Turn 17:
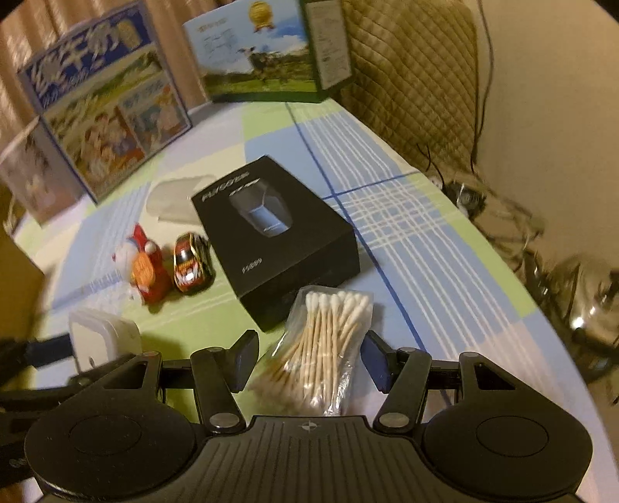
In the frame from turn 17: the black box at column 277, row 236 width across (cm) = 7.8
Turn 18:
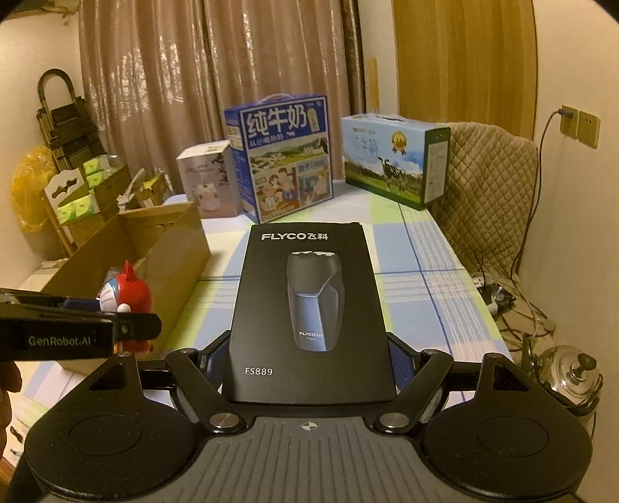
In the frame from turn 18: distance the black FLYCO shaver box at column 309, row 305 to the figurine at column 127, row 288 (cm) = 14.1
